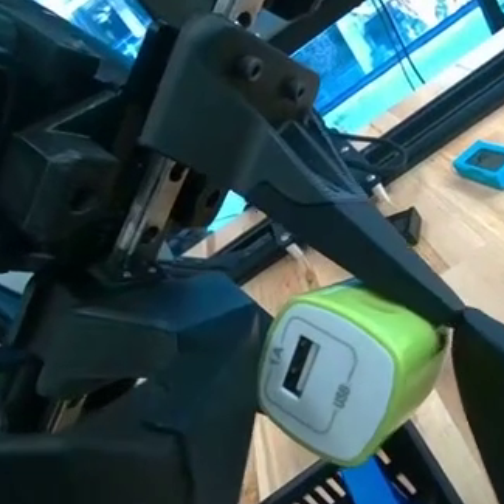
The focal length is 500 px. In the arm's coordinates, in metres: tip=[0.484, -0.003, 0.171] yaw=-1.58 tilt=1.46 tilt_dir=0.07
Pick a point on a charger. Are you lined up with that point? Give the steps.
Charger: pixel (354, 355)
Going straight down, the gripper lands at: (365, 327)
Error right in the image ≈ 0.002 m
Error up in the image ≈ -0.020 m
Image right, in the arm's axes = (cos(yaw), sin(yaw)) = (cos(-1.58), sin(-1.58)) = (-0.009, -1.000)
Image up, in the arm's axes = (-sin(yaw), cos(yaw)) = (1.000, -0.009)
Move = error right × image right + error up × image up = 0.002 × (-0.009, -1.000) + (-0.020) × (1.000, -0.009) = (-0.020, -0.002) m
Goal = tip + move = (0.484, -0.003) + (-0.020, -0.002) = (0.464, -0.005) m
Distance to move = √((-0.020)² + (-0.002)²) = 0.02010 m
Lined up (within 0.02 m)? 0.02010 ≥ 0.02, so no
